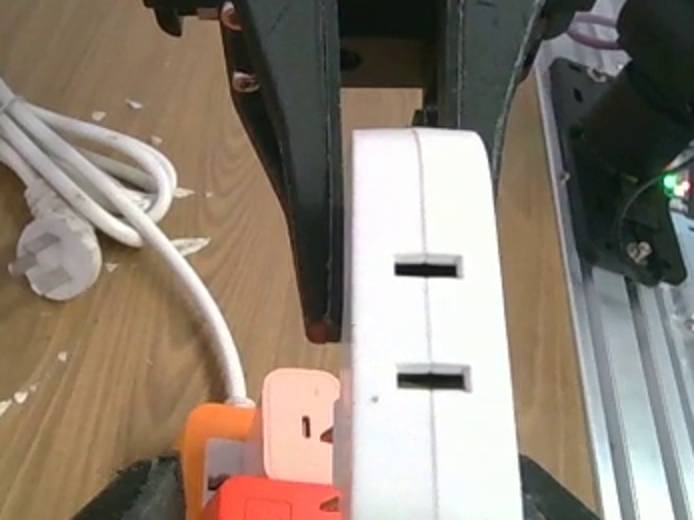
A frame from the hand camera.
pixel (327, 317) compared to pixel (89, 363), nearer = pixel (327, 317)
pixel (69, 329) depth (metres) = 0.320
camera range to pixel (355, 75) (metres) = 0.183
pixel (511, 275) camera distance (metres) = 0.435
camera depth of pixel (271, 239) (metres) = 0.389
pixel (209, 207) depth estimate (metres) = 0.387
